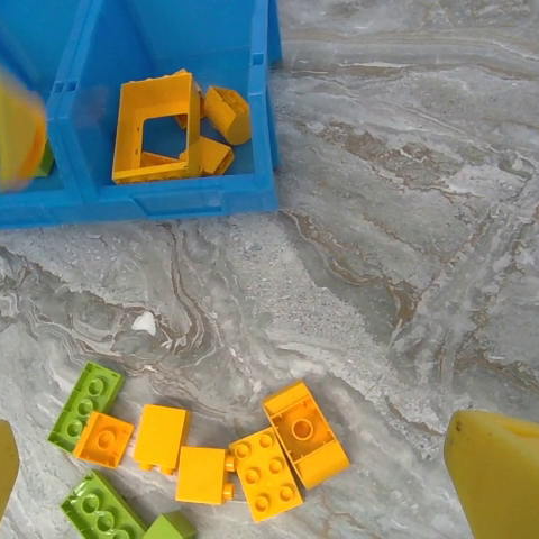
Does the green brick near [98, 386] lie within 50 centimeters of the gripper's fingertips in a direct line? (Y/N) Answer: Y.
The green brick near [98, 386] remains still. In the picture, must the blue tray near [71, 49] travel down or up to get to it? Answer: Down.
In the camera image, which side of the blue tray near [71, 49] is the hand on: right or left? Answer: Right.
